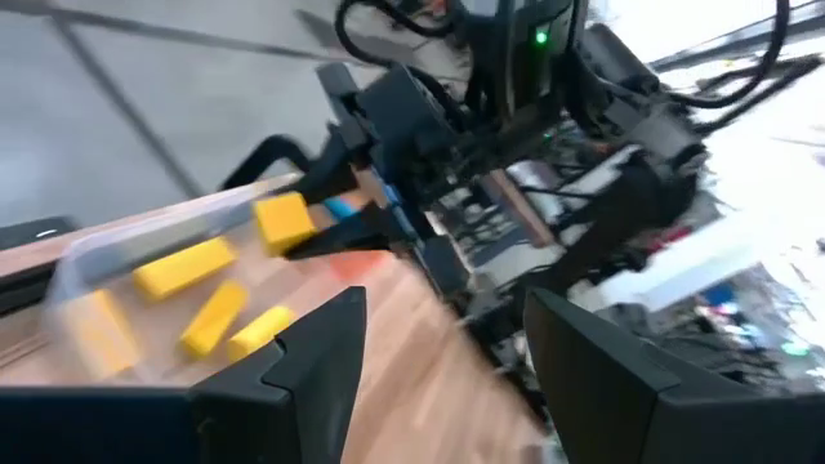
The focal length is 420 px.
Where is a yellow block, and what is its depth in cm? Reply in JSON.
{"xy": [187, 266], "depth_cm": 36.7}
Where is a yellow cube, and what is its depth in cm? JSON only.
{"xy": [215, 316], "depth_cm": 36.0}
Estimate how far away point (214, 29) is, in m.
2.424
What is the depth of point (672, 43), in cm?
361.3
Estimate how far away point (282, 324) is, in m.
0.401
